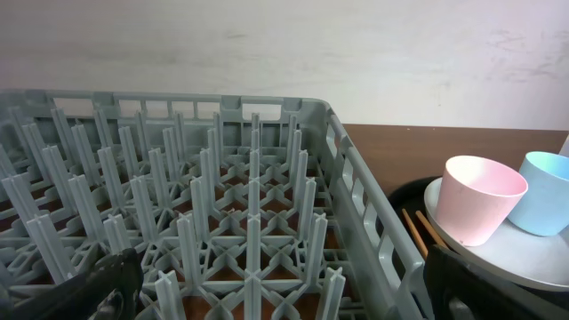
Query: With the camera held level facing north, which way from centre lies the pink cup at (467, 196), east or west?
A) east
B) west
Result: A)
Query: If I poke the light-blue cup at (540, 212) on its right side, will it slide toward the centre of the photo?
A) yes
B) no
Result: A)
